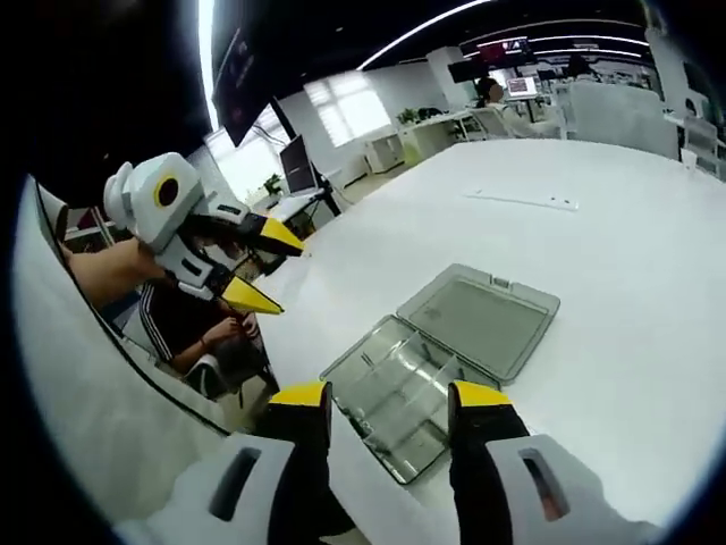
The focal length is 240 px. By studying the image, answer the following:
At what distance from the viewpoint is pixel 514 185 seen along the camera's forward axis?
504 mm

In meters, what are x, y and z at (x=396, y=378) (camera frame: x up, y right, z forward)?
(-0.118, 0.018, 0.255)

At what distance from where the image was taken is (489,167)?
0.67m

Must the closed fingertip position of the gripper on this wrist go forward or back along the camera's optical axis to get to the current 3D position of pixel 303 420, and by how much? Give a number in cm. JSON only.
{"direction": "back", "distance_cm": 5.6}

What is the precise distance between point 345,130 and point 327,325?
4973mm

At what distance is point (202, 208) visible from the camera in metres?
0.17

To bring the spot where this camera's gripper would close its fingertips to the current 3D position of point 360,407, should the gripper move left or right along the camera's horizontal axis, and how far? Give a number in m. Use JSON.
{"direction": "left", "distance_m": 0.034}

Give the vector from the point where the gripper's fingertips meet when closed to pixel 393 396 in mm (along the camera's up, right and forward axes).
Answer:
(-84, 3, 121)

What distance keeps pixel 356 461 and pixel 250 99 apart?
1.04 m

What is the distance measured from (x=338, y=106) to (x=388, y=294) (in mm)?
5098

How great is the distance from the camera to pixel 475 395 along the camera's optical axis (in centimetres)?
8.5

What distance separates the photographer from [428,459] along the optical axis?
6.85 inches

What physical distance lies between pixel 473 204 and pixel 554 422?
47.6 cm

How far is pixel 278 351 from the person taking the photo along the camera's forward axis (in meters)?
0.40

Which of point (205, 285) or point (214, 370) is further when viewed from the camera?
point (214, 370)

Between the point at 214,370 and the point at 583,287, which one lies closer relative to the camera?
the point at 583,287

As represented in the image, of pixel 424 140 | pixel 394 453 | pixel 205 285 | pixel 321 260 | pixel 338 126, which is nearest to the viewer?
pixel 205 285

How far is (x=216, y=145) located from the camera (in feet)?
9.61

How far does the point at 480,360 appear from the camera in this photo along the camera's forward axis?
0.741ft

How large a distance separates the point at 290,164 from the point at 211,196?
898 mm

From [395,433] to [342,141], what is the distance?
200.56 inches

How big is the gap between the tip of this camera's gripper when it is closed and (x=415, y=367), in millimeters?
150

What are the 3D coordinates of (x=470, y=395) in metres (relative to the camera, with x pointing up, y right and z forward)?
(-0.050, 0.037, 0.085)

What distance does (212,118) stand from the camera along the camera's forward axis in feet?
7.78

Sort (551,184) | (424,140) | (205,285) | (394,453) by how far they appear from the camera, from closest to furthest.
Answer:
(205,285)
(394,453)
(551,184)
(424,140)

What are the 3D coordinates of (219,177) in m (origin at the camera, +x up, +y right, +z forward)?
(1.646, -2.729, 3.135)

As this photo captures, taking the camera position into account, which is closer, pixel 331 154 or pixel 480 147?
pixel 480 147
